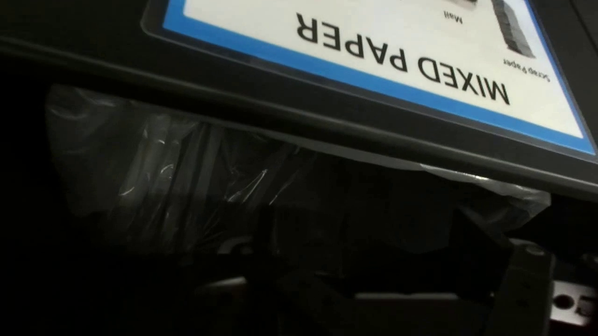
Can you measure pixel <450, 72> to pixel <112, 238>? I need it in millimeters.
411 mm
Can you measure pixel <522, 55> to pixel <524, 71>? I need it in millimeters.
18 mm
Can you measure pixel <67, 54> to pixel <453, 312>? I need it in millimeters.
153 mm
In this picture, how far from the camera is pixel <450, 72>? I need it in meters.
0.211 m
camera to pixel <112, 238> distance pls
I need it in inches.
16.6 in
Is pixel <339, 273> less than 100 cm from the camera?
yes
